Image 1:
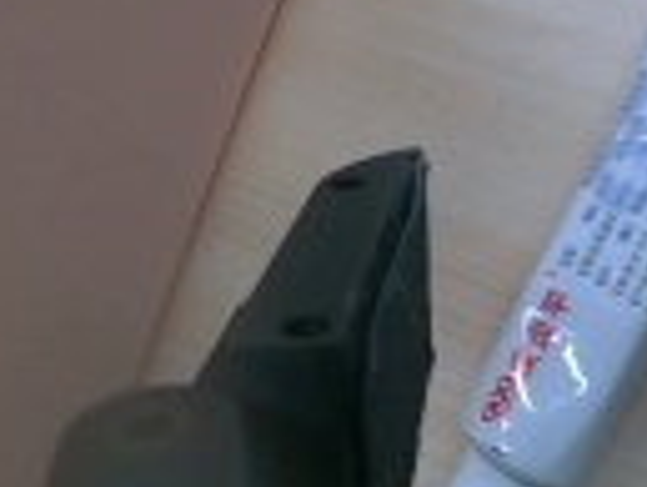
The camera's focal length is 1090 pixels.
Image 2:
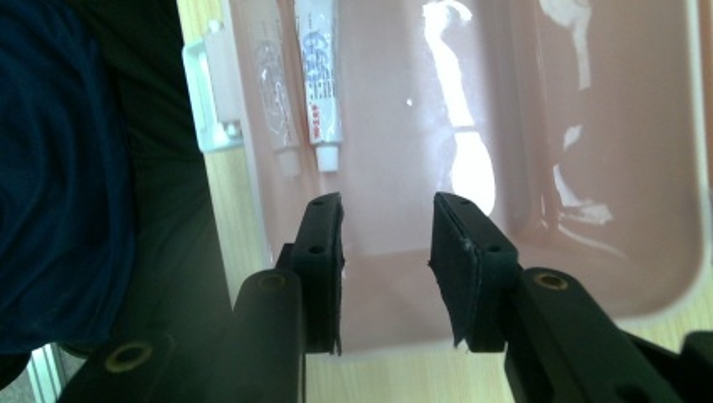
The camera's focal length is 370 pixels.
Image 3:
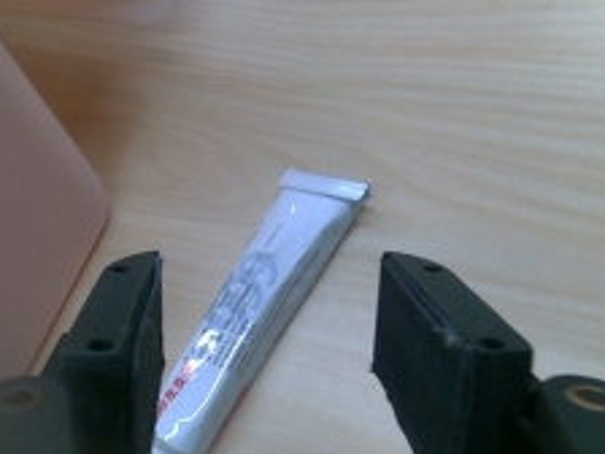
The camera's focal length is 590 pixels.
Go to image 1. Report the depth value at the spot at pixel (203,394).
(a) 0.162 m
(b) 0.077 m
b

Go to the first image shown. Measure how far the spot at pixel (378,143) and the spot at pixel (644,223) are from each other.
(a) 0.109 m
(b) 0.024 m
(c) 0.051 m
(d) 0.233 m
c

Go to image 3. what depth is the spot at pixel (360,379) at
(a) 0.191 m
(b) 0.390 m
a

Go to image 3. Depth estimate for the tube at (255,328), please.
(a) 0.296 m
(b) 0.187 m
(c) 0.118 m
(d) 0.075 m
b

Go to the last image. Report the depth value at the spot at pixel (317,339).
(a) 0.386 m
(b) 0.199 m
b

